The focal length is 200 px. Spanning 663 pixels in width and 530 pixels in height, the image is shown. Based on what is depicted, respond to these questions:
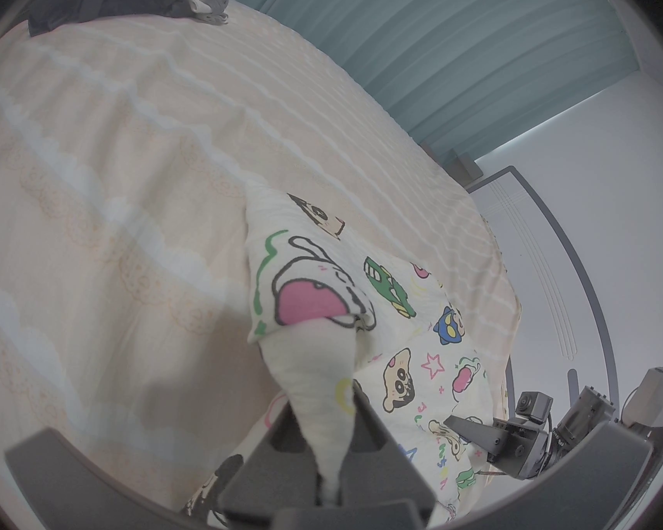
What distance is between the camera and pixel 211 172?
0.361 feet

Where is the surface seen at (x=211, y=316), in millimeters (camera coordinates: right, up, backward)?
(-57, -24, -85)

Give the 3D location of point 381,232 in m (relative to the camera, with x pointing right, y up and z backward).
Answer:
(0.060, 0.039, -0.233)

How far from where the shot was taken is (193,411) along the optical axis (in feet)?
0.204

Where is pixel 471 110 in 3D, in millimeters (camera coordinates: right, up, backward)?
(961, 1057, -991)

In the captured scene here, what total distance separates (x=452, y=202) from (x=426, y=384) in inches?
27.02

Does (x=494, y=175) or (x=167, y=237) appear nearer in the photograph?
(x=167, y=237)

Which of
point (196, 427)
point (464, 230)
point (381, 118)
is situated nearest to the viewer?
point (196, 427)

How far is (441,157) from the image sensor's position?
1.364 m

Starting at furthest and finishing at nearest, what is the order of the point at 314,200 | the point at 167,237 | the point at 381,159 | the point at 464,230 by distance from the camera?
the point at 464,230 > the point at 381,159 > the point at 314,200 > the point at 167,237

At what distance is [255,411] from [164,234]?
0.099m

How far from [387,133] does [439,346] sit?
2.065ft

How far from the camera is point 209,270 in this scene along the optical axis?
0.300ft

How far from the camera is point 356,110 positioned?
43.7cm

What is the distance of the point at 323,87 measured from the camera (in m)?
0.360

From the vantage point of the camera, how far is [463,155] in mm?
1257

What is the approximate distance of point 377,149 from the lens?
378mm

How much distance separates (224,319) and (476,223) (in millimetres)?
802

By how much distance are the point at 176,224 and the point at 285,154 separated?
0.399 feet

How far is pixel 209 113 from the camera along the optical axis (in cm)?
12.6

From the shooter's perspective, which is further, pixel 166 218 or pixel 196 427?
pixel 166 218

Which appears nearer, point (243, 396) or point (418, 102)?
point (243, 396)

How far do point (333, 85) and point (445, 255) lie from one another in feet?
1.696
